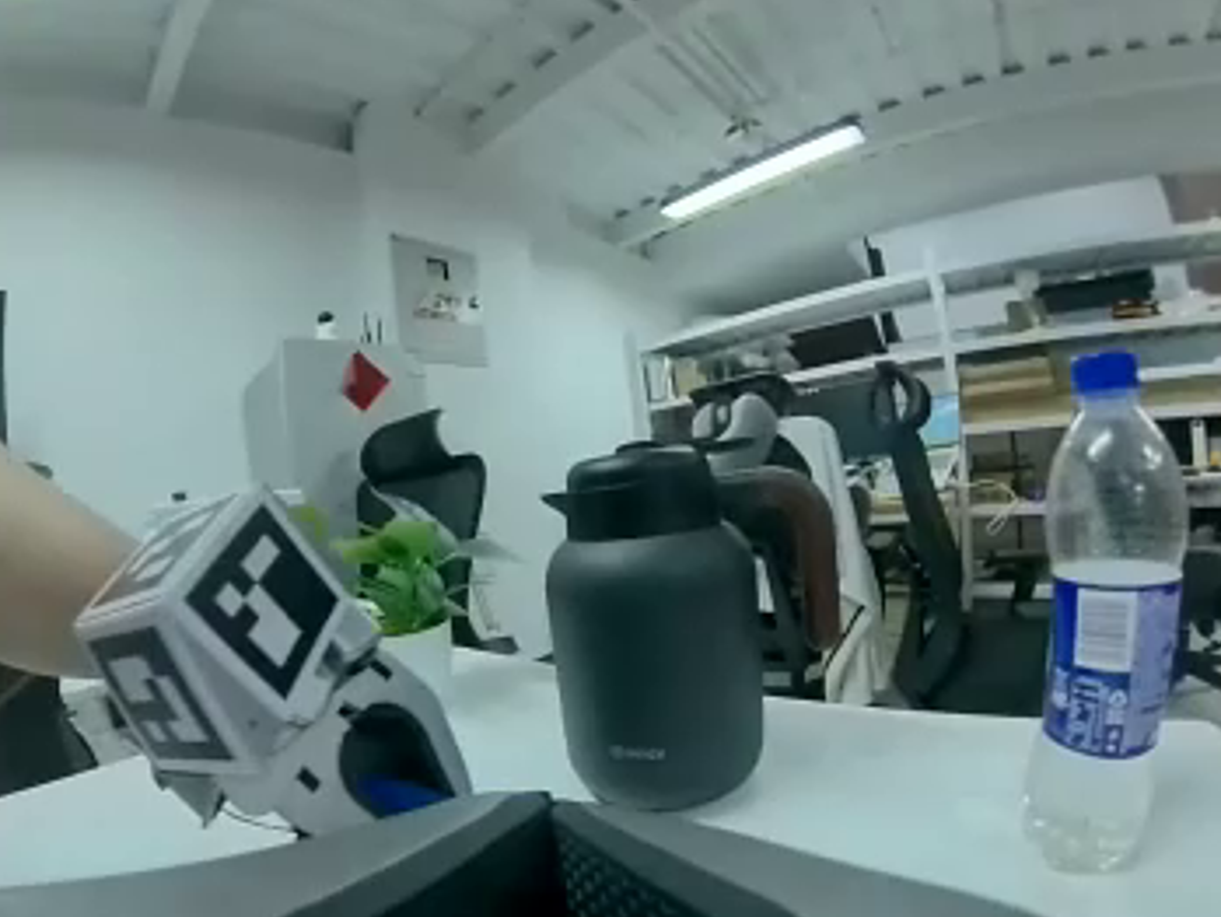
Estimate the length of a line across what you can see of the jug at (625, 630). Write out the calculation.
Physical size ≈ 11.9 cm
Endpoints: (554, 638), (756, 618)
Size in pixels = √((756 - 554)² + (638 - 618)²) = 203 px
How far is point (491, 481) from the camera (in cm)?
248.4
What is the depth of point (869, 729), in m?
0.341
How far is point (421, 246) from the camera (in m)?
2.199
